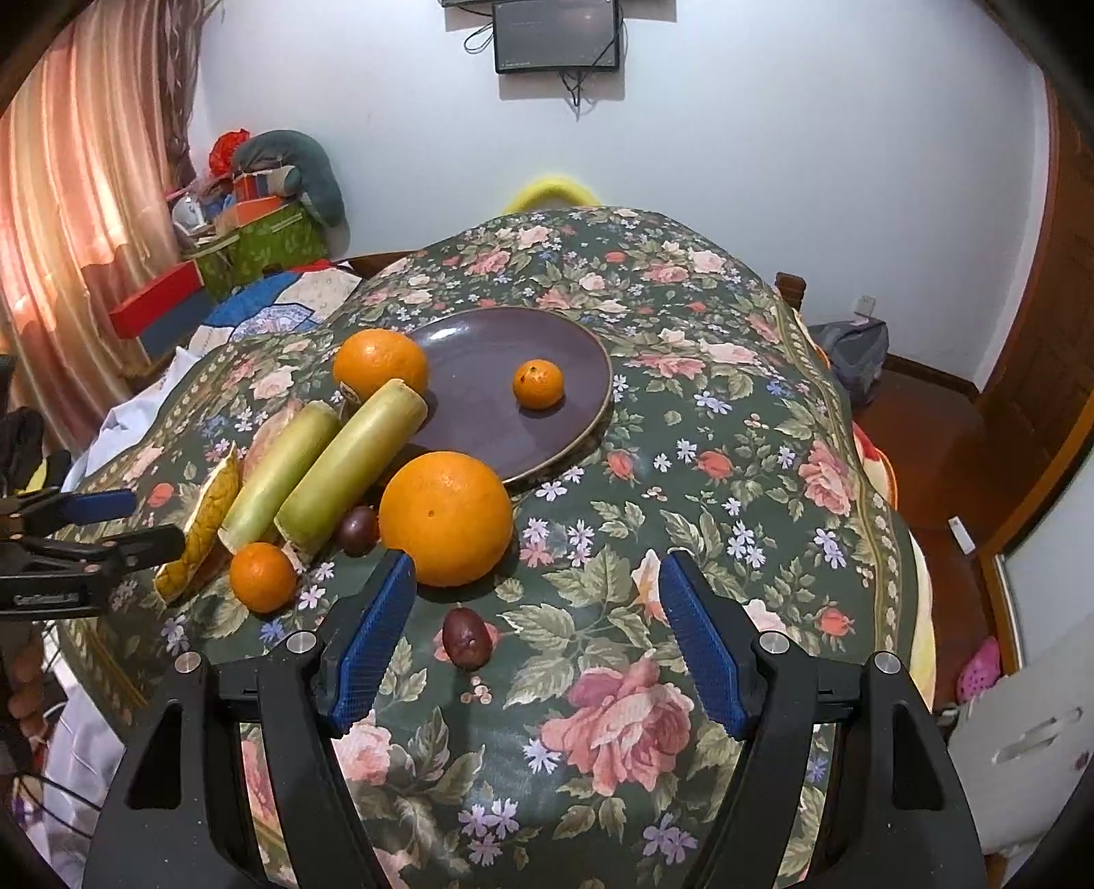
To bring the camera into contact with one of the small tangerine seen at (x=539, y=383) or the dark plum seen at (x=467, y=637), which needs less travel?
Answer: the dark plum
Would a depth camera at this viewpoint give the dark plum seen at (x=467, y=637) a greater depth reading than the small tangerine seen at (x=539, y=383)?
Answer: no
